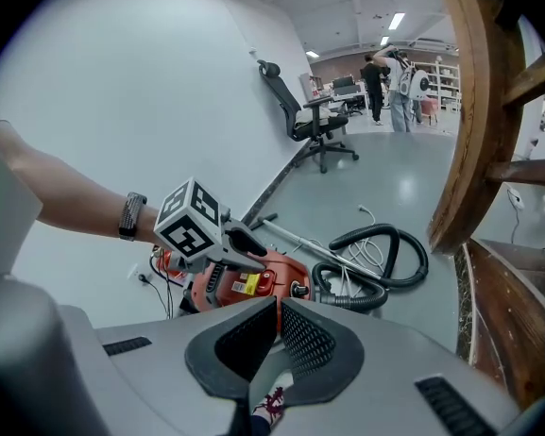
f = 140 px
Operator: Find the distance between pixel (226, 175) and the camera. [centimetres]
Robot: 93.1 centimetres
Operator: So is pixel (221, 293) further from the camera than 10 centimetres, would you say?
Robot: yes
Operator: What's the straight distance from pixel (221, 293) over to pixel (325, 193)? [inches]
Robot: 39.5 inches
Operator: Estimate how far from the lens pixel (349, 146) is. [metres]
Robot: 1.543 metres
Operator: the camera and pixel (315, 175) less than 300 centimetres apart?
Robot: yes
